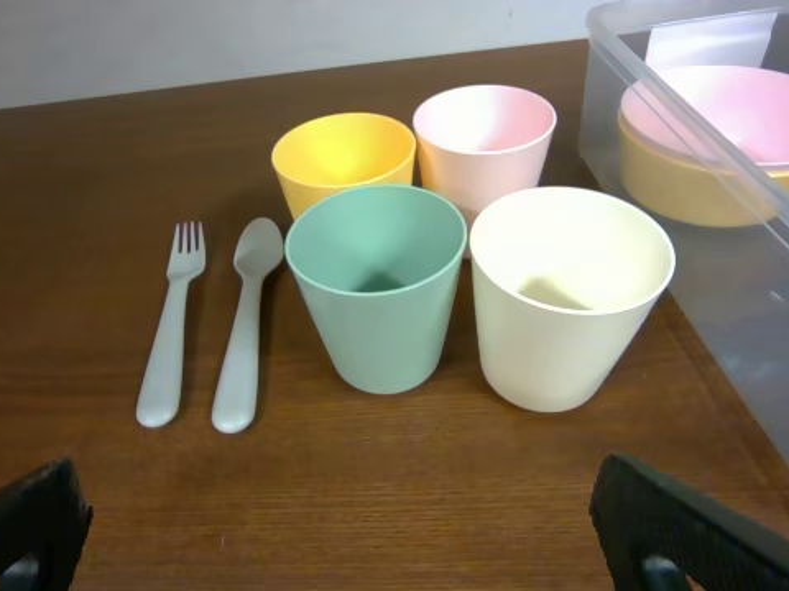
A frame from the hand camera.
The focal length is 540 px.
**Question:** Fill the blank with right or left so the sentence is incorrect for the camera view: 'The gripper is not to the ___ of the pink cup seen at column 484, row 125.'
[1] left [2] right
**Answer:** 1

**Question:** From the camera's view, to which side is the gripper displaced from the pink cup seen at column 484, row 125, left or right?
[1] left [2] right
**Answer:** 1

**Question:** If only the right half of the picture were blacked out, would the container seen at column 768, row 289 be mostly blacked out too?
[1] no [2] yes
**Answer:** 2

